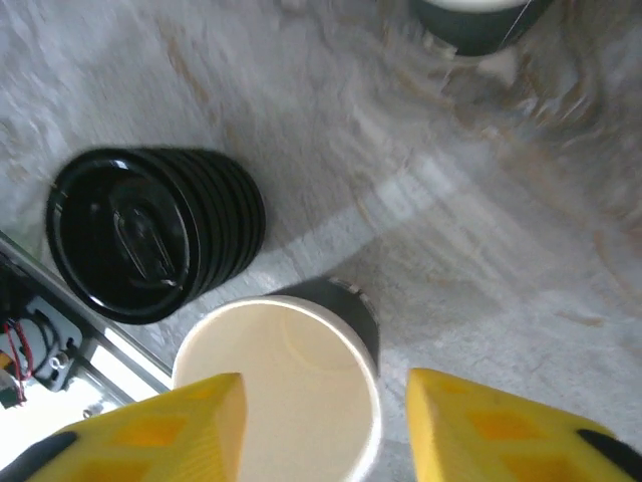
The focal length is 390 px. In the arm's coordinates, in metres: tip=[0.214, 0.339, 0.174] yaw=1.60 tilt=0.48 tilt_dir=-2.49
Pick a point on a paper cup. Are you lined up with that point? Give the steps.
Paper cup: at (302, 343)
Spot straight below the gripper: (399, 283)
Offset right in the image ~ -0.059 m
Offset up in the image ~ -0.036 m
Image right, in the arm's axes = (cos(yaw), sin(yaw)) = (cos(1.60), sin(1.60)) = (-0.029, 1.000)
Image up, in the arm's axes = (-sin(yaw), cos(yaw)) = (-1.000, -0.029)
Move = offset right * image right + offset up * image up = -0.059 * (-0.029, 1.000) + (-0.036) * (-1.000, -0.029) = (0.038, -0.058) m
New position = tip + move = (0.214, 0.339) + (0.038, -0.058) = (0.252, 0.281) m
Distance to move = sqrt(0.038**2 + (-0.058)**2) = 0.069 m
Lined up (within 0.02 m)? 0.069 >= 0.02, so no
